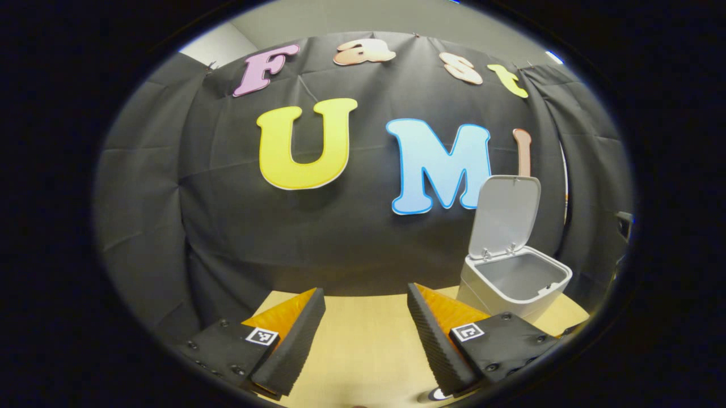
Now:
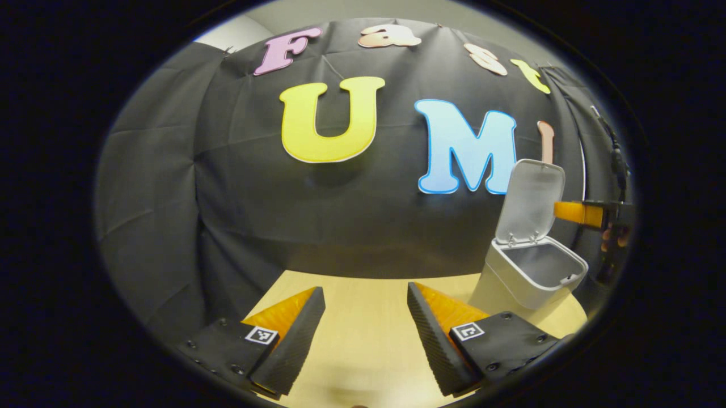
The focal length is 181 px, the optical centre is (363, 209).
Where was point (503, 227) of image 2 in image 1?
[476, 243]
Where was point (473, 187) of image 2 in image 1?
[447, 204]
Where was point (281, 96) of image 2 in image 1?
[258, 121]
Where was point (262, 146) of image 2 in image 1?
[242, 172]
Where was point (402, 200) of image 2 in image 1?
[378, 222]
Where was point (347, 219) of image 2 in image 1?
[326, 241]
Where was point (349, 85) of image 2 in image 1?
[323, 108]
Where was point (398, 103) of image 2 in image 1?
[371, 124]
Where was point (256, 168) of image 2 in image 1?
[237, 193]
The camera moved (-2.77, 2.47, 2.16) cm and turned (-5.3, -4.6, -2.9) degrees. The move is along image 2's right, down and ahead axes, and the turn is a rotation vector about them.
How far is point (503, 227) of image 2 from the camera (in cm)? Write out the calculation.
In image 1: (476, 243)
Lens distortion: too large to triangulate
Depth ≈ 29.7 cm
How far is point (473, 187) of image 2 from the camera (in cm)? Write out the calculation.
In image 1: (447, 204)
Lens distortion: too large to triangulate
Depth ≈ 49.3 cm
